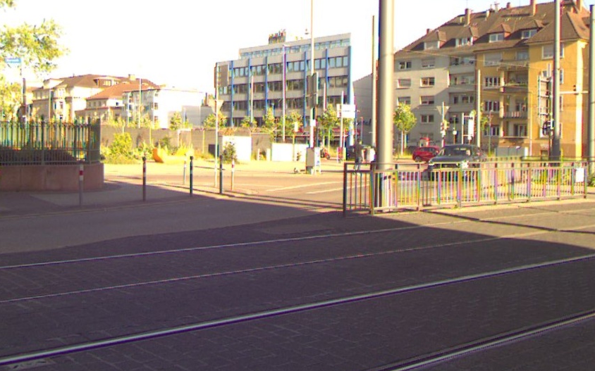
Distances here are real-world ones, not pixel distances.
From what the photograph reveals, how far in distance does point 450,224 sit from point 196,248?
5014 millimetres

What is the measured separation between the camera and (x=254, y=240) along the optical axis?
9354mm

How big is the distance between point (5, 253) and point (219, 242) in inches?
107

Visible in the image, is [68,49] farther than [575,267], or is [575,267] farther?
[68,49]

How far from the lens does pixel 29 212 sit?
12428 mm

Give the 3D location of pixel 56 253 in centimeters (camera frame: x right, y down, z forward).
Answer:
(-280, 77, 777)

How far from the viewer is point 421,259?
8.31 metres

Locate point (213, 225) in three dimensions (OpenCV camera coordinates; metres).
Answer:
(-1.28, 0.58, 10.36)

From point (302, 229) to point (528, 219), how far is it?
15.1 feet

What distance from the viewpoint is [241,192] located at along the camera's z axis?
17578 mm

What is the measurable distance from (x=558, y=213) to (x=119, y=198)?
890 centimetres

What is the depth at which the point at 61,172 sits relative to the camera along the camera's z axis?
17.1 m

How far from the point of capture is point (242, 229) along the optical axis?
1031 cm

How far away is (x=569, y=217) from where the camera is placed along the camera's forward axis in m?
13.6

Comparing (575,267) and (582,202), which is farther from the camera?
(582,202)

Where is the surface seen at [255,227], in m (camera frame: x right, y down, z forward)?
(-0.66, 0.61, 10.54)

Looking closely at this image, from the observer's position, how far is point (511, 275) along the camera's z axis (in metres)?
7.66

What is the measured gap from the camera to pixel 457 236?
10.6 m

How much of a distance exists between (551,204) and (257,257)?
9.80 meters

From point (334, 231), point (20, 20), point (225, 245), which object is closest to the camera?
point (225, 245)

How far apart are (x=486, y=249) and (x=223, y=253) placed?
11.0 ft

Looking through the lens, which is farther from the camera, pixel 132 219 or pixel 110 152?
pixel 110 152

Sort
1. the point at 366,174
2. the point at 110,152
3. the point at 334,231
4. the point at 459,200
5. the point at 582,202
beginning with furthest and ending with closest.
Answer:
the point at 110,152 → the point at 582,202 → the point at 459,200 → the point at 366,174 → the point at 334,231
